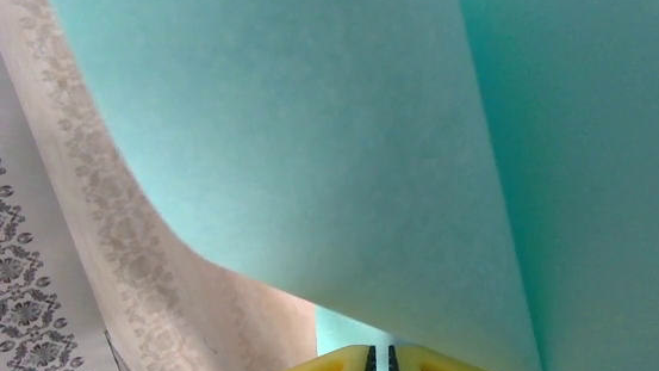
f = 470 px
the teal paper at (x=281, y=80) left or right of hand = Left
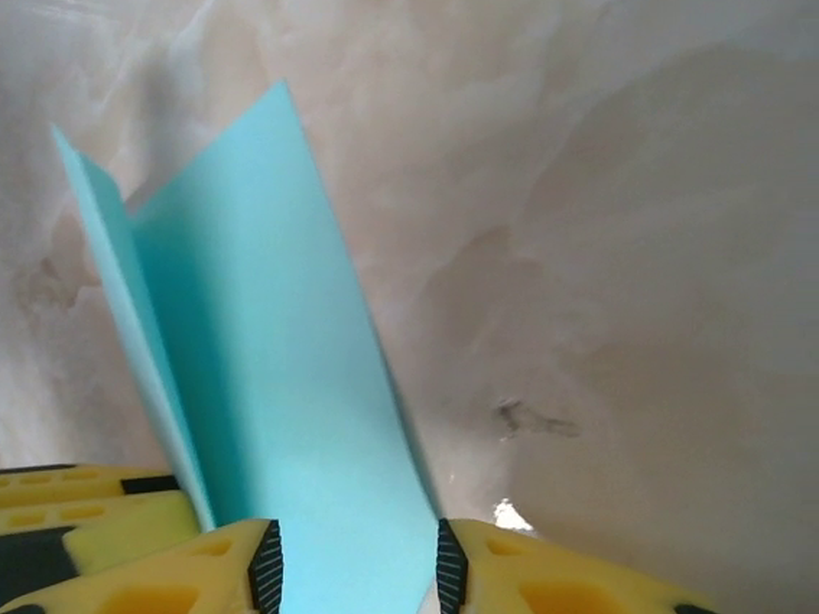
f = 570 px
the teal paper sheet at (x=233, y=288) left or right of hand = Left
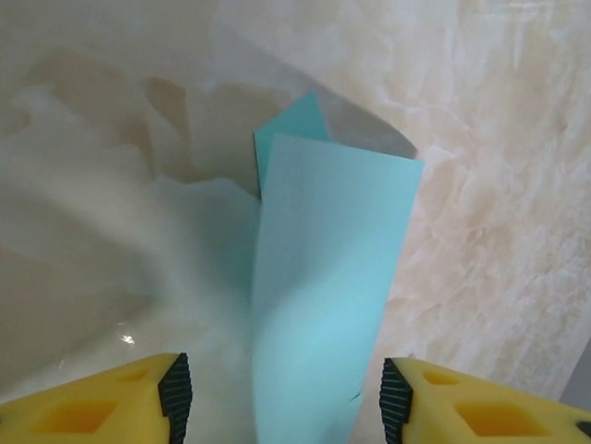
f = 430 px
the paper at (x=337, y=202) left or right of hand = Right
